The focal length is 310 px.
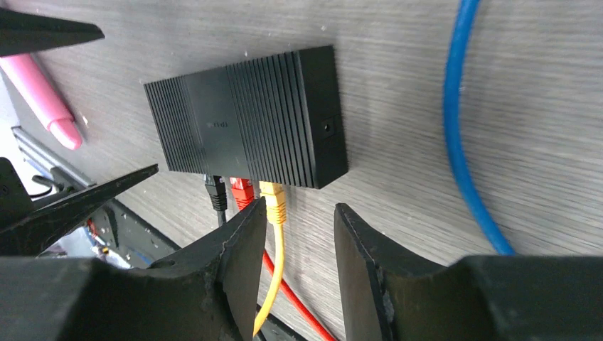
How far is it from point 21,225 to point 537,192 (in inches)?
9.05

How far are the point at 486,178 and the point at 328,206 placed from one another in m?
0.09

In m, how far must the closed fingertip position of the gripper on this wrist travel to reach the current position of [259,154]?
0.04

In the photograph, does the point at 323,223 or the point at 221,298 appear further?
the point at 323,223

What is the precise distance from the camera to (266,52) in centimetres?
17.5

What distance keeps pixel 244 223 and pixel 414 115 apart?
8.8 cm

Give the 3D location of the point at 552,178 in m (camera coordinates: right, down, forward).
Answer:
(0.095, 0.003, 0.116)

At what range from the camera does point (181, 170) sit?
221 mm

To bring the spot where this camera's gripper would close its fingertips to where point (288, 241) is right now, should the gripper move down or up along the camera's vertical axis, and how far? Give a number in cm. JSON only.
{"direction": "down", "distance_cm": 3.3}

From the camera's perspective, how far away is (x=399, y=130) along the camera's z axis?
0.14 meters

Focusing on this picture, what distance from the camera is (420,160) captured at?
0.14 m

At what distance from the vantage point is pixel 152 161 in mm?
305

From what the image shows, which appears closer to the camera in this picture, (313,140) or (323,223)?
(313,140)

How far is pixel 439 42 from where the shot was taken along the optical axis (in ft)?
0.40

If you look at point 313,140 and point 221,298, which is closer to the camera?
point 221,298

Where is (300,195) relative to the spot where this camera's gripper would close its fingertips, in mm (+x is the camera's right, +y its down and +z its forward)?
(1, -2, 49)

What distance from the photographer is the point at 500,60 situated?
11.3 cm

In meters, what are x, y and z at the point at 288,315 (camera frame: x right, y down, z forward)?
(-0.013, 0.120, 0.256)

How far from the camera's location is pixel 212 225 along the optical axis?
27.8 centimetres

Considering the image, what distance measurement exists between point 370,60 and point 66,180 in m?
0.54

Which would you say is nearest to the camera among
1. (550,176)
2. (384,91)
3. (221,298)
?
(221,298)

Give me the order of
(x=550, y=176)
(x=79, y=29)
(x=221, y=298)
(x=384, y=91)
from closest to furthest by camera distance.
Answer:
(x=221, y=298)
(x=550, y=176)
(x=384, y=91)
(x=79, y=29)

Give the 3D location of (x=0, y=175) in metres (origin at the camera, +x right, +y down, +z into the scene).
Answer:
(-0.179, 0.002, 0.180)

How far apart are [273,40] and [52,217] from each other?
149 mm

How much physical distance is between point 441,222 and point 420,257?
0.08m

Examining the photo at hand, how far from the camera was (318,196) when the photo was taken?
0.623 ft

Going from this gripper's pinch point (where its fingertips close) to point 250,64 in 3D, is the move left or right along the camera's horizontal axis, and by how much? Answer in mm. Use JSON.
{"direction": "left", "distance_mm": 23}
